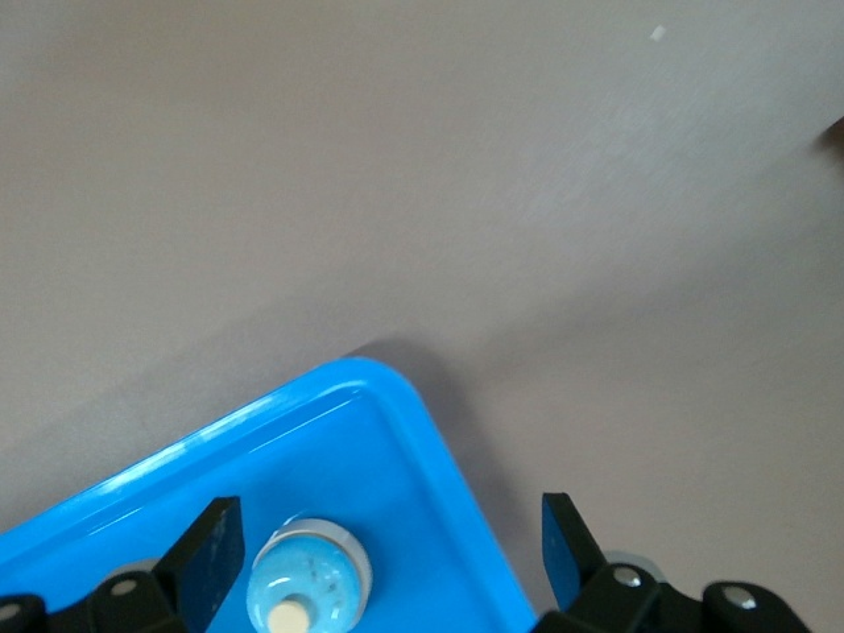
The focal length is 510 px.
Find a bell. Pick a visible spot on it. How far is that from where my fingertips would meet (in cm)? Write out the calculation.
Where the fingertips would meet: pixel (391, 504), depth ≈ 16.4 cm
Bell: pixel (311, 595), depth ≈ 25.3 cm
Forward = object depth - fingertip depth = 25.3 - 16.4 = 8.9 cm
Right of the fingertips ≈ -4.6 cm
Down from the fingertips ≈ 7.8 cm
Distance = √(forward² + right² + down²) = √(8.9² + (-4.6)² + 7.8²) = 12.7 cm
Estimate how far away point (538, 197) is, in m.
0.268
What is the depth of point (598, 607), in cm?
9.4
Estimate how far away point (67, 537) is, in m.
0.279
